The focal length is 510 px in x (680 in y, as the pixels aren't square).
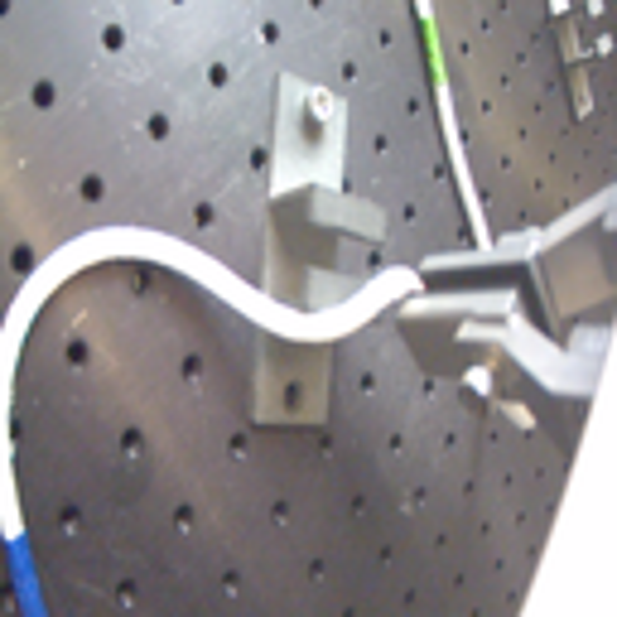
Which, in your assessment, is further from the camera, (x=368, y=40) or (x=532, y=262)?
(x=368, y=40)

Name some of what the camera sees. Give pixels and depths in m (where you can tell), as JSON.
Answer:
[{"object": "long thin white cable", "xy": [228, 277]}, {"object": "grey metal bracket fixture", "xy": [310, 243], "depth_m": 0.168}]

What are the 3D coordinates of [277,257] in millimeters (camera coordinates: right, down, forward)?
(-11, -13, 161)

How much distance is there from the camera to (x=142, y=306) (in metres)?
0.139

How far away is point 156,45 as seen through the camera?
0.140 metres

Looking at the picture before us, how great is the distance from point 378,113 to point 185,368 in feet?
0.339

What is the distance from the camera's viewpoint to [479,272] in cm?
12.4

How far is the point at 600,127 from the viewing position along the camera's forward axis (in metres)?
0.321

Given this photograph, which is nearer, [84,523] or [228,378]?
[84,523]

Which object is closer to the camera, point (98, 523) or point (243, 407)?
point (98, 523)

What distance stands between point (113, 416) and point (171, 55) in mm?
83

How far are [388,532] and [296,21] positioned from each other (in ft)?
0.495

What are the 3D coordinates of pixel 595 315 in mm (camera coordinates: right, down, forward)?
(191, 2, 308)

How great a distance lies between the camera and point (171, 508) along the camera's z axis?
0.470 ft

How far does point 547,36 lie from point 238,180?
0.753ft

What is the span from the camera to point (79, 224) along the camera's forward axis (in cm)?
12.8

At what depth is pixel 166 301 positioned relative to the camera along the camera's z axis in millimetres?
143

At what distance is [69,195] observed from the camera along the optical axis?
0.127 m
